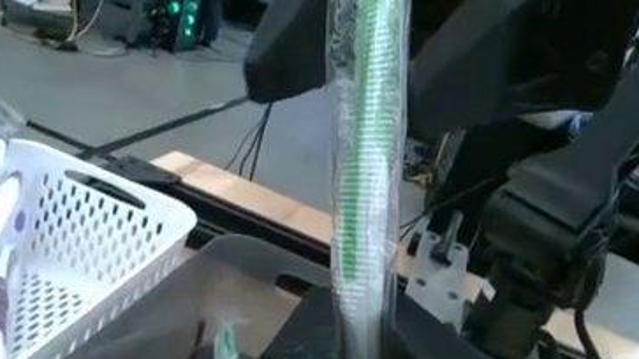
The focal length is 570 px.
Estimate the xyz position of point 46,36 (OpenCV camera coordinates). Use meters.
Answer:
(-1.871, -0.981, 3.899)

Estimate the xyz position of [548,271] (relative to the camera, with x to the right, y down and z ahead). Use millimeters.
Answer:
(166, 67, 413)

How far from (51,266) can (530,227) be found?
1.111 ft

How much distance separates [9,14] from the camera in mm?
3882

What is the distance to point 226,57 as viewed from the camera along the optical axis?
487.8 centimetres

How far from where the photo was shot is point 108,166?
51.9 centimetres

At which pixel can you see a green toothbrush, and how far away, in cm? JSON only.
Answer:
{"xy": [365, 152], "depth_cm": 9.2}

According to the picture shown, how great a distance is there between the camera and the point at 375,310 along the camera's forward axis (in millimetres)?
92

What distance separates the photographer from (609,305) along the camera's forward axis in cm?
227.1

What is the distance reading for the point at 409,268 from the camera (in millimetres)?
532

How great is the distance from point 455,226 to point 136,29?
419.4cm

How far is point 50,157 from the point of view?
374 millimetres

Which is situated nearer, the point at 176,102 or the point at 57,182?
the point at 57,182

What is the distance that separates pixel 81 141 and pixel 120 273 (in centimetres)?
243.2

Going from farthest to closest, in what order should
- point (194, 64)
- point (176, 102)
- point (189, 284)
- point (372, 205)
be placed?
1. point (194, 64)
2. point (176, 102)
3. point (189, 284)
4. point (372, 205)

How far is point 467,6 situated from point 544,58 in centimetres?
3.7

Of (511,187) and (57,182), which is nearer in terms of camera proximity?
(57,182)

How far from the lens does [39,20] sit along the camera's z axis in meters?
3.91
